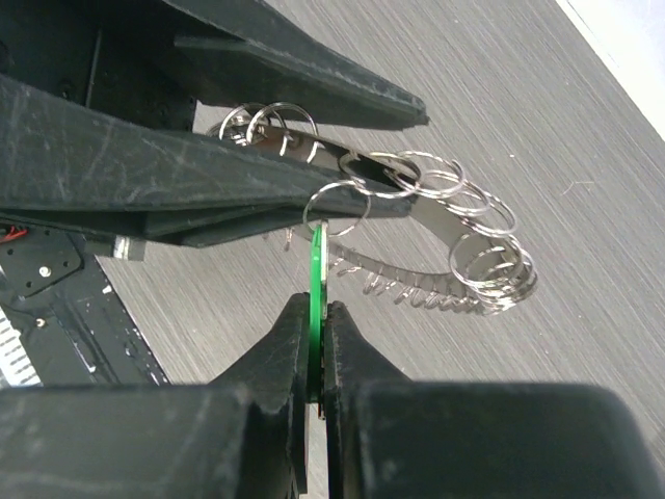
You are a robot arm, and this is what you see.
Looking through the camera, the green-headed key located at column 315, row 272 is about 11.5 centimeters away.
Along the camera's viewing axis, the spot at column 636, row 180 is 60.1 centimeters out.
The z-distance from the camera to the spot at column 653, row 388 is 54.0 centimeters.
